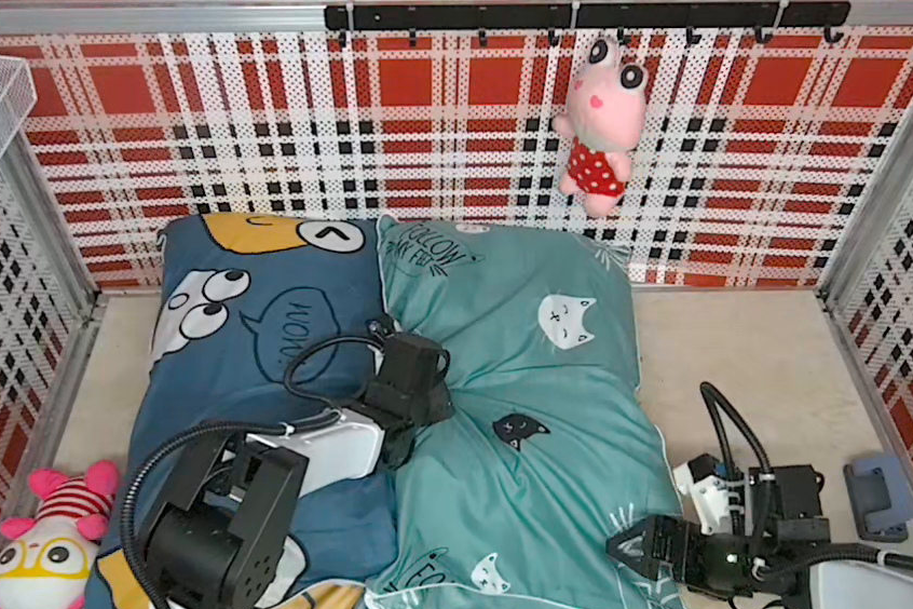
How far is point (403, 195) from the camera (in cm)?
117.1
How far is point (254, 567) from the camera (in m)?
0.58
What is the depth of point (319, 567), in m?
0.86
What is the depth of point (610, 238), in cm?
123.4
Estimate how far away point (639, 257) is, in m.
1.26
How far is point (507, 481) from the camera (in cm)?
91.4
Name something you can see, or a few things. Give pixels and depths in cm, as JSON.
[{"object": "blue cartoon pillowcase pillow", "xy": [258, 317], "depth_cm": 99.7}]
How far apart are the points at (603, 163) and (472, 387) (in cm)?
32.9
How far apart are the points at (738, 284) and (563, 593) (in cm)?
64.0
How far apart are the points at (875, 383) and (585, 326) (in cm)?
46.5
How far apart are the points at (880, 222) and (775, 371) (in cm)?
26.0
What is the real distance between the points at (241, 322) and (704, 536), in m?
0.60
